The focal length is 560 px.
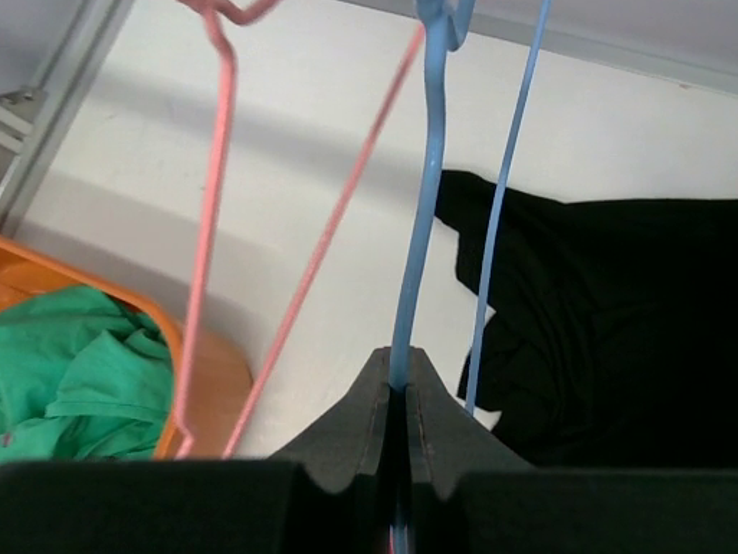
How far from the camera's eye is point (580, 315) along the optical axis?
0.497 meters

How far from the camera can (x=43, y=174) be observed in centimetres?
68.7

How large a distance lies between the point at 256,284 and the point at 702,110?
477mm

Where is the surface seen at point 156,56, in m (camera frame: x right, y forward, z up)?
(-0.254, 0.693, 0.263)

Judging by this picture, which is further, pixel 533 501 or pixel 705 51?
pixel 705 51

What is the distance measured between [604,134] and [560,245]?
0.130 meters

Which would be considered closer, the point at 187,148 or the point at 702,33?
the point at 702,33

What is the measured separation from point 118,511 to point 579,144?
58.0 cm

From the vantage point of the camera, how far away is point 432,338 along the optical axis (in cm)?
53.6

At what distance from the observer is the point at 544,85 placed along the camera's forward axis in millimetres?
572

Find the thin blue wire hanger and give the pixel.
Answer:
(423, 219)

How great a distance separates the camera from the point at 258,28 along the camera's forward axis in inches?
26.35

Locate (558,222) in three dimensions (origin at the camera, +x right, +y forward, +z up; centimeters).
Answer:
(18.0, 52.3, 5.2)

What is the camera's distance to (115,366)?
0.467m

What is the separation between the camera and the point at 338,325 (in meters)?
0.561

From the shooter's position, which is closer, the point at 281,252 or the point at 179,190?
the point at 281,252

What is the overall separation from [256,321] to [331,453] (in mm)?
514

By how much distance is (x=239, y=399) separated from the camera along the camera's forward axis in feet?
1.684
